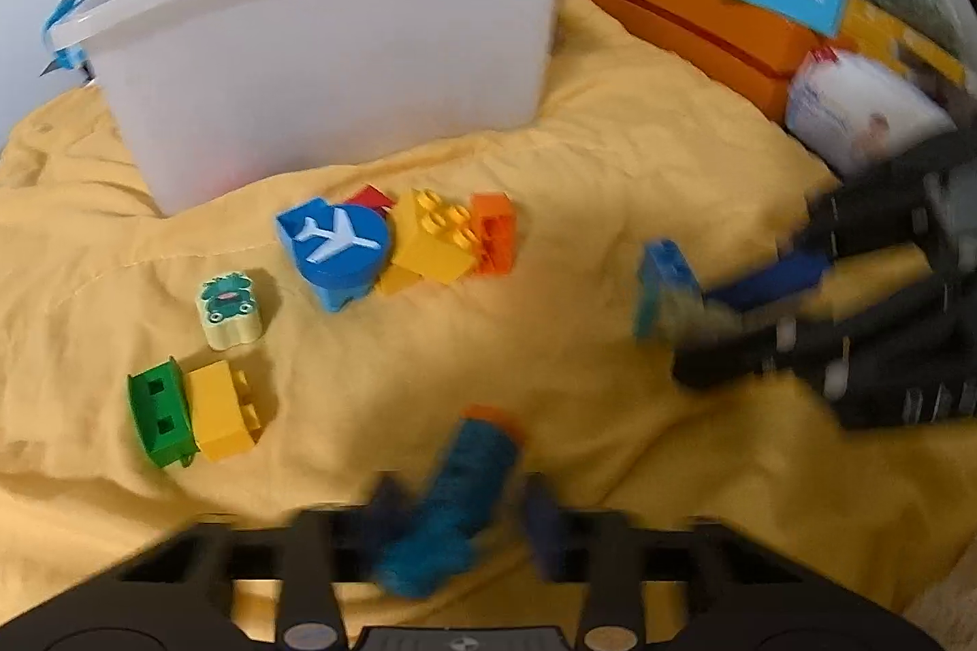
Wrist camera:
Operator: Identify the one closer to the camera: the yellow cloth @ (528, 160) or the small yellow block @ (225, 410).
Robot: The small yellow block sits closer.
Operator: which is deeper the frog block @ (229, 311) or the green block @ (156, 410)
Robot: The farther one is the frog block.
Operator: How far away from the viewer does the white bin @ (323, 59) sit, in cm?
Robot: It's about 19.7 centimetres away.
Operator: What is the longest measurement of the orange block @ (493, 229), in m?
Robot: Approximately 0.034 metres.
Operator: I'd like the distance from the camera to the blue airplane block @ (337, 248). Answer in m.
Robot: 0.178 metres or so.
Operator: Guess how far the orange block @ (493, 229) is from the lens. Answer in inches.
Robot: Roughly 7.7 inches from the viewpoint.
